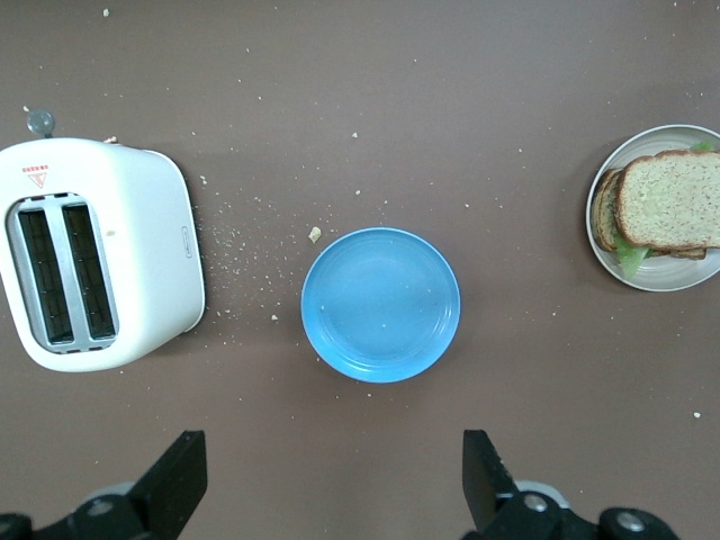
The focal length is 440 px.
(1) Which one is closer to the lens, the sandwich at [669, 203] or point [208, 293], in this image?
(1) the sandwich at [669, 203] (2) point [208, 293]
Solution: (1) the sandwich at [669, 203]
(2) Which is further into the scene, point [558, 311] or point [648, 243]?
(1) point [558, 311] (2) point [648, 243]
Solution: (1) point [558, 311]
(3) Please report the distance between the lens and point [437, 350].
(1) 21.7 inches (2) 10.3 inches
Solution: (1) 21.7 inches
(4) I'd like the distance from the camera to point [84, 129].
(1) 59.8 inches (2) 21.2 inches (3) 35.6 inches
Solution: (2) 21.2 inches
